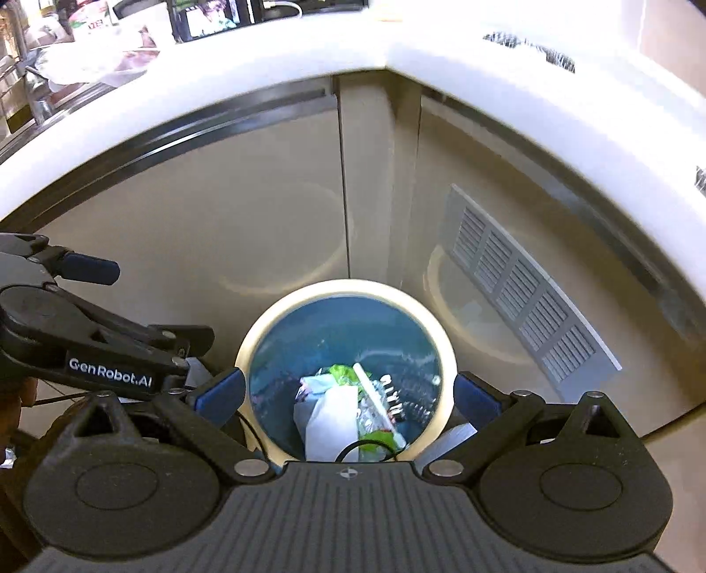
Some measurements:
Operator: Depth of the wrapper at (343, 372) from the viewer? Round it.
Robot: It's about 64 cm away.
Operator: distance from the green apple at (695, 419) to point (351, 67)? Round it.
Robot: There isn't a green apple in this view.
